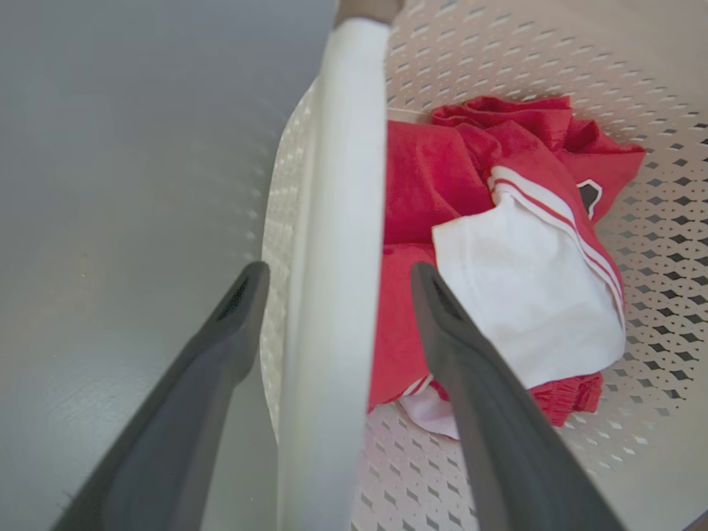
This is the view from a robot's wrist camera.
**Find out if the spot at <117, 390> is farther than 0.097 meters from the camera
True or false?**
True.

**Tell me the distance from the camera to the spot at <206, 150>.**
Around 0.180 meters.

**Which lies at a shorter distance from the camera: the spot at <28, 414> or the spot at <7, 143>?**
The spot at <7, 143>.

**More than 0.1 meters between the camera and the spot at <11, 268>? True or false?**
True.

